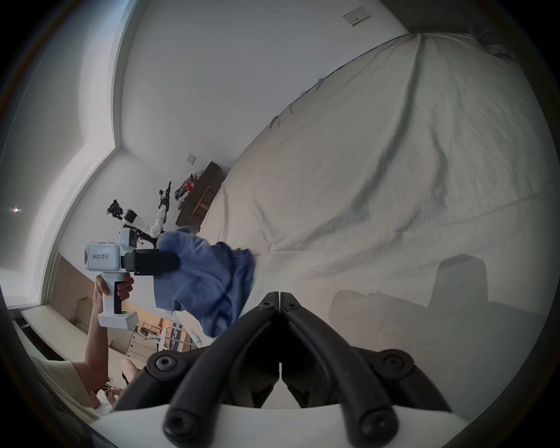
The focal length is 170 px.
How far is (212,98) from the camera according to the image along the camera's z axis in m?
1.126

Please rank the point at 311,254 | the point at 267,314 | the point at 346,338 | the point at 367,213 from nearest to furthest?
1. the point at 267,314
2. the point at 346,338
3. the point at 367,213
4. the point at 311,254

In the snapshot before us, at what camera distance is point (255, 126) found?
1.347m

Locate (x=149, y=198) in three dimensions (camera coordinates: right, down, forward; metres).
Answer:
(-1.994, -0.395, 1.994)

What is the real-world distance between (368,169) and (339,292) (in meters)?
0.162

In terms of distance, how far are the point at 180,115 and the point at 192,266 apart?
180.1cm

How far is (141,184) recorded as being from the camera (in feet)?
6.279

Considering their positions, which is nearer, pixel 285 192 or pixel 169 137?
pixel 285 192

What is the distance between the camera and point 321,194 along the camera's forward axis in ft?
0.825

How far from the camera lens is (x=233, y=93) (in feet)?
3.540

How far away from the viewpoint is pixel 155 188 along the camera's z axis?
2.064m

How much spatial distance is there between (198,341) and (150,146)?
8.284ft

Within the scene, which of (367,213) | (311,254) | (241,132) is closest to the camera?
(367,213)

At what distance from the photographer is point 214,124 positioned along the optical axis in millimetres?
1369

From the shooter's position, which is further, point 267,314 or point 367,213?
point 367,213

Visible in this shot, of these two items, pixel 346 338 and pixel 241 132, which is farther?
pixel 241 132

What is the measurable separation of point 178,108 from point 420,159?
194.9 centimetres

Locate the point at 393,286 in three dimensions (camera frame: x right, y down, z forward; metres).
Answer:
(0.094, 0.052, 0.112)

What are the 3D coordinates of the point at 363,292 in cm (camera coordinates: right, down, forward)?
(7.5, 6.2, 13.0)

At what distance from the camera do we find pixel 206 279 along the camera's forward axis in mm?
283

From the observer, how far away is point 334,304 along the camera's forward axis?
146mm

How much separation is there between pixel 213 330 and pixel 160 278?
0.147m

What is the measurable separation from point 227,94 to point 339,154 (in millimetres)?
1400
